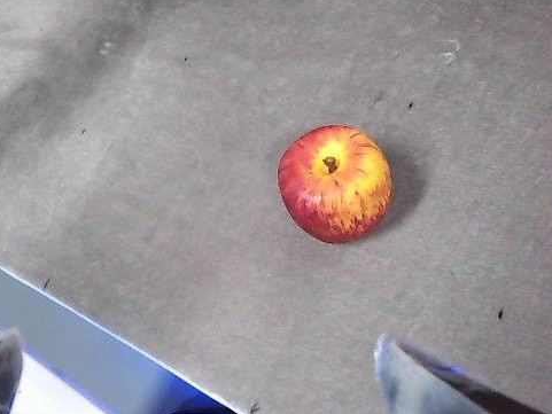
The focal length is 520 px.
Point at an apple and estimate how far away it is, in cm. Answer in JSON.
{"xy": [335, 185], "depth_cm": 31.3}
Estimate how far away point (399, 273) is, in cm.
34.3
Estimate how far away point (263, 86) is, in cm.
44.3
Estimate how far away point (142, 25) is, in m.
0.53
